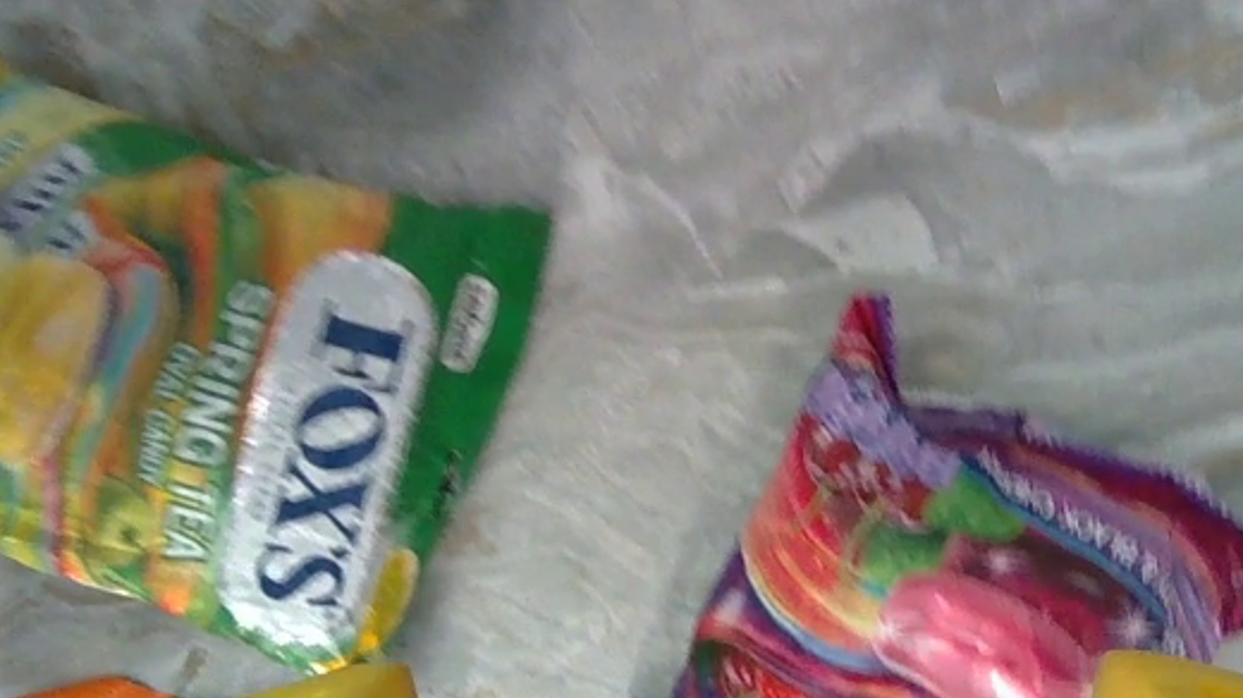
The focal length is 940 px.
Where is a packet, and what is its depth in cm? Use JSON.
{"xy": [247, 374], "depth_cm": 21.3}
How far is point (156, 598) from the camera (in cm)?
22.6
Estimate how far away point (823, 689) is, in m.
0.204
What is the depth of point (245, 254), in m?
0.218
